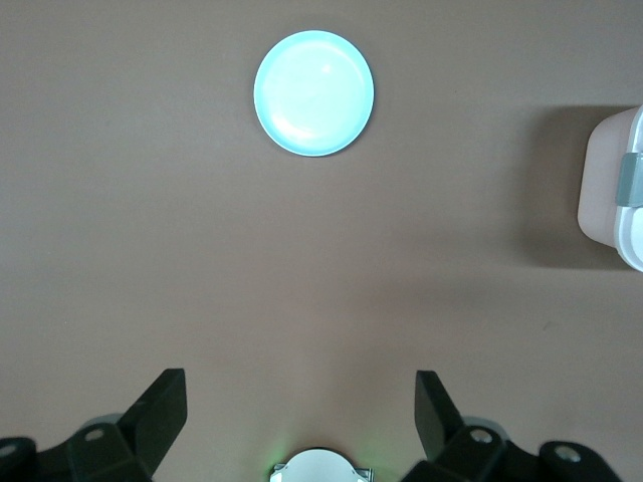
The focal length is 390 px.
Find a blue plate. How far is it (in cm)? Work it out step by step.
Position in the image: (313, 82)
Opposite edges: (313, 31), (313, 156)
Span in pixels = 156 − 31 = 125 px
Physical span ≈ 18.5 cm
Depth = focal length × physical span ÷ span in pixels = 390 × 18.5 ÷ 125 = 57.7 cm
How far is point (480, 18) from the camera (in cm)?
58.2
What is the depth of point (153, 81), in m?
0.623
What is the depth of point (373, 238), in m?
0.653
